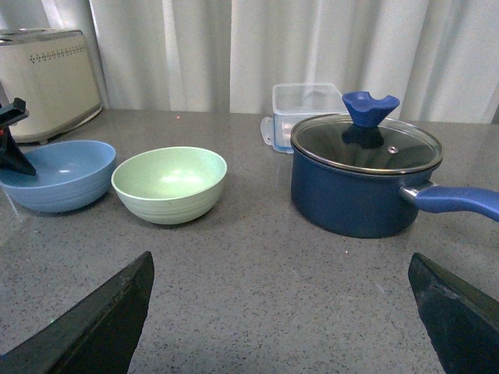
(1) I need to know which is nearer the camera, the green bowl at column 169, row 183 or the cream toaster.
Solution: the green bowl
(2) checking depth order, the dark blue pot or the blue bowl at column 58, row 175 nearer the camera?
Solution: the dark blue pot
(3) Estimate the real-world distance between the blue bowl at column 58, row 175 and the dark blue pot at column 362, row 183. Answer in inches. Round it.
Solution: 16 in
(4) Tell me if the green bowl at column 169, row 183 would slide into a 2 in opening without touching the sides.
Solution: no
